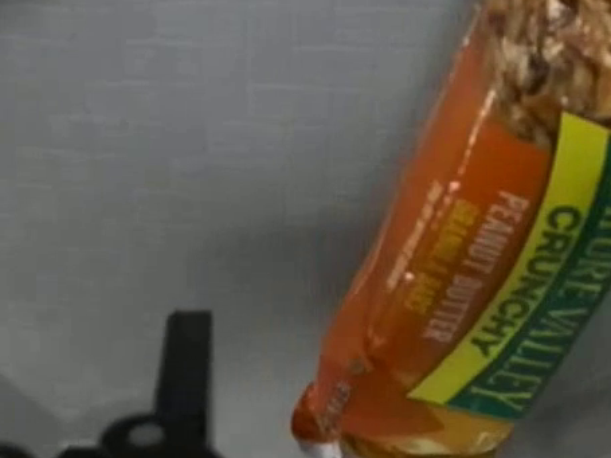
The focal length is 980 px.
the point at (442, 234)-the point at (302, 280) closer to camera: point at (442, 234)
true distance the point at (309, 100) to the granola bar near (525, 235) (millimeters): 50
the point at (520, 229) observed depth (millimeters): 168
